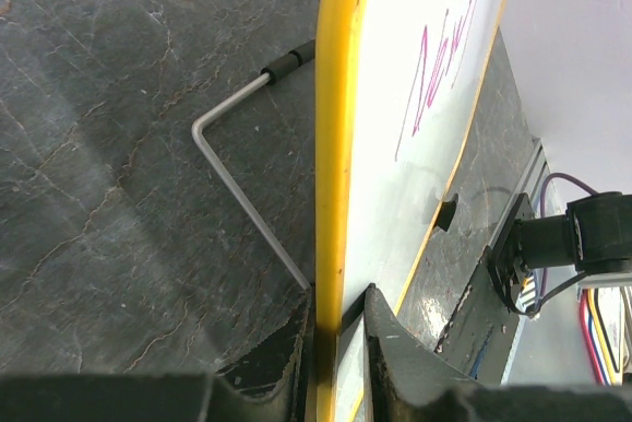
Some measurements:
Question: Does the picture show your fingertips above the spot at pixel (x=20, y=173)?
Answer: No.

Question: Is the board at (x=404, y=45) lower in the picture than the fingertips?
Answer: No.

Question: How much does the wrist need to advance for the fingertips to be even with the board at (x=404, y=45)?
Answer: The board at (x=404, y=45): 1.4 cm.

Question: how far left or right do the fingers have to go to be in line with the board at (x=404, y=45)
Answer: 1.5 cm to the right, approximately.

